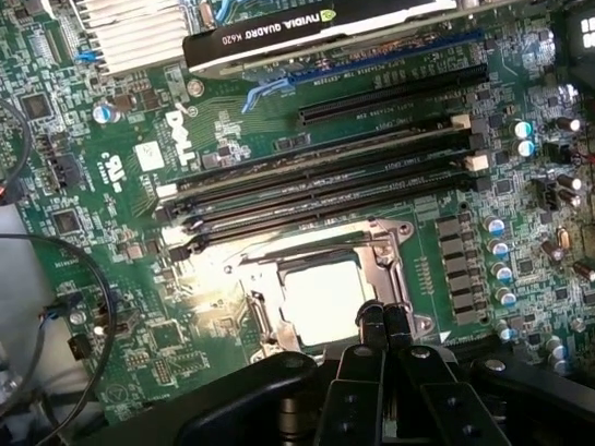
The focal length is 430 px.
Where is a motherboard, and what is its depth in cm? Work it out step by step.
Location: (142, 157)
Endpoints: (21, 177), (580, 127)
Size in pixels = √((580 − 21)² + (177 − 127)²) = 561 px
Actual size ≈ 27.3 cm
Distance = focal length × actual size / size in pixels = 430 × 27.3 / 561 = 20.9 cm
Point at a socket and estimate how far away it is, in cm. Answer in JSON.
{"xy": [328, 287], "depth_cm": 21.9}
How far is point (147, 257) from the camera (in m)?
0.22
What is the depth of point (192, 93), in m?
0.20
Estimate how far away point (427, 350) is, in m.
0.11
